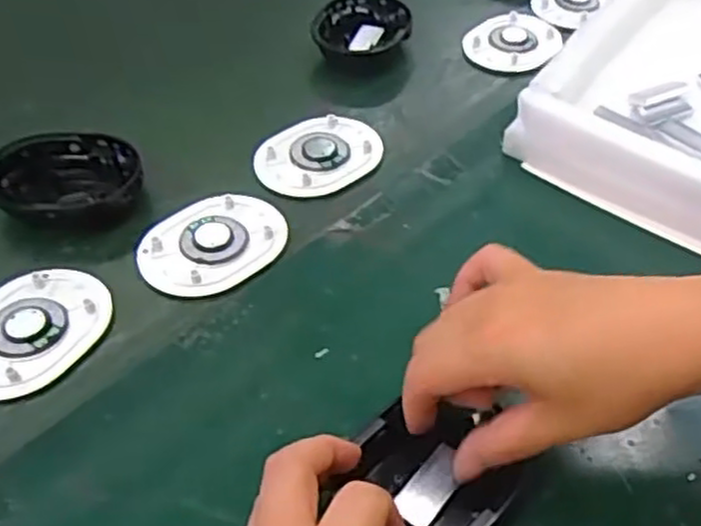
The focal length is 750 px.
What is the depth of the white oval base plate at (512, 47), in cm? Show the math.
Edge pixels: (464, 57), (558, 30)
True span ≈ 8.2 cm
Span in pixels = √((558 - 464)² + (57 - 30)²) = 98 px
Distance from the camera = focal length × true span / span in pixels = 750 × 8.2 / 98 = 62.8 cm
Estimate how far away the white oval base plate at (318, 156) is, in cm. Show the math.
Edge pixels: (260, 183), (377, 133)
True span ≈ 8.8 cm
Span in pixels = √((377 - 260)² + (183 - 133)²) = 127 px
Distance from the camera = focal length × true span / span in pixels = 750 × 8.8 / 127 = 52.0 cm
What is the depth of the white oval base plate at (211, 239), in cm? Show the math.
Edge pixels: (146, 284), (278, 210)
True span ≈ 9.2 cm
Span in pixels = √((278 - 146)² + (284 - 210)²) = 151 px
Distance from the camera = focal length × true span / span in pixels = 750 × 9.2 / 151 = 45.7 cm
